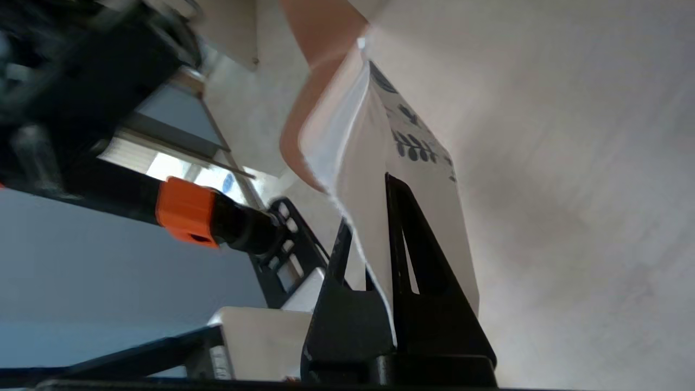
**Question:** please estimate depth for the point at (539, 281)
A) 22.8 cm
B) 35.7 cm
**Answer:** A

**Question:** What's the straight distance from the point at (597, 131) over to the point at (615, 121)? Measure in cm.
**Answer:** 1.1 cm

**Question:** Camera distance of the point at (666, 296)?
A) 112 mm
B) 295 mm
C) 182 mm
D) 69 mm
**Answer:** C

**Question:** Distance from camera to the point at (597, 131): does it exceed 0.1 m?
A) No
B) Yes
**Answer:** B

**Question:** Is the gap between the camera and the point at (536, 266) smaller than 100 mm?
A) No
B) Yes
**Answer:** A

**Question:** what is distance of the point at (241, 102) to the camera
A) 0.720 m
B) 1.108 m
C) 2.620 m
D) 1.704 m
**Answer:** C

